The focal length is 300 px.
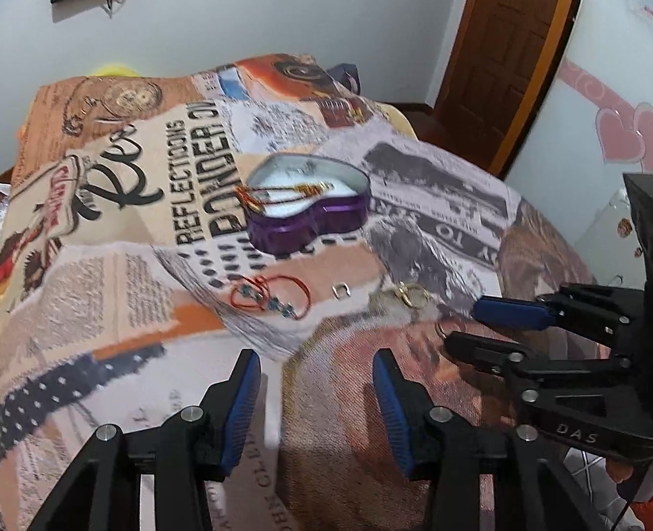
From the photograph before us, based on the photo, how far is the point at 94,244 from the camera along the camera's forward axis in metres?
0.175

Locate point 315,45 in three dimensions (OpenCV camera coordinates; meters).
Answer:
(-0.050, -1.188, 1.301)

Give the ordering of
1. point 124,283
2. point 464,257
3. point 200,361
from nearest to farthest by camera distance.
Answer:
point 200,361 < point 124,283 < point 464,257

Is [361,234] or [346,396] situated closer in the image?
[346,396]

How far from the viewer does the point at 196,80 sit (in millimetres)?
617

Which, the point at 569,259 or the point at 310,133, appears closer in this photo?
the point at 569,259

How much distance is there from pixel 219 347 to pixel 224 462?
0.087 metres

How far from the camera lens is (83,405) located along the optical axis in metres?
0.101

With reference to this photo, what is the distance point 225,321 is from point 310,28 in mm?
1646

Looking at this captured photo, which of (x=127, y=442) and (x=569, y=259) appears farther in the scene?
(x=569, y=259)

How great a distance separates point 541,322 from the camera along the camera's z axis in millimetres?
154

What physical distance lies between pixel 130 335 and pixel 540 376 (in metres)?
0.202

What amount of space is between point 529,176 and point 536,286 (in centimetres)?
113.0

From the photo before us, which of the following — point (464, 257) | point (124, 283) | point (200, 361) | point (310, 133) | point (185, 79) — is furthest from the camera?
point (185, 79)

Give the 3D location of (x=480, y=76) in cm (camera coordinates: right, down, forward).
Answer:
(102.7, -126.5, 151.1)

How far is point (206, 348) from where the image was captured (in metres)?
0.140

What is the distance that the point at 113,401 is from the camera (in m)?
0.107

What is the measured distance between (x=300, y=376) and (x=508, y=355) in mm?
109

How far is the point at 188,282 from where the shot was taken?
7.13 inches

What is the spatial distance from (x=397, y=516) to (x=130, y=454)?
114 mm

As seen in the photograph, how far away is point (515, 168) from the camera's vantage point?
1073 mm

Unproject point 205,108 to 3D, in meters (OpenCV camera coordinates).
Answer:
(-0.163, -0.217, 0.346)

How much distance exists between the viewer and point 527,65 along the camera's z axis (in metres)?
1.183
